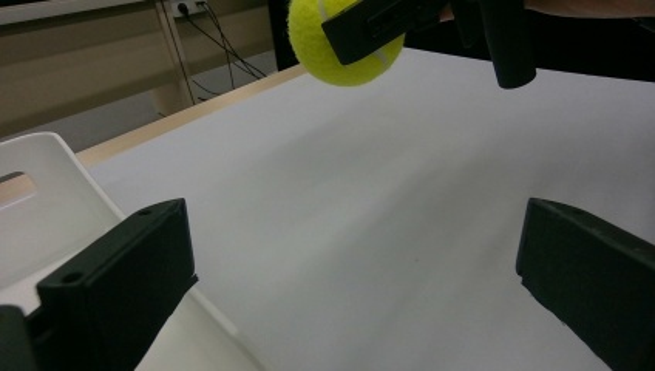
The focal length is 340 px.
* **nearer to lens (the point at (x=122, y=57) / the ball at (x=312, y=44)):** The ball at (x=312, y=44)
* **depth reading for the point at (x=144, y=139):** 48 cm
* **the point at (x=368, y=37) depth from viewpoint:** 16 cm
* **depth offset the point at (x=607, y=130) relative to the point at (x=161, y=190):** 6 cm
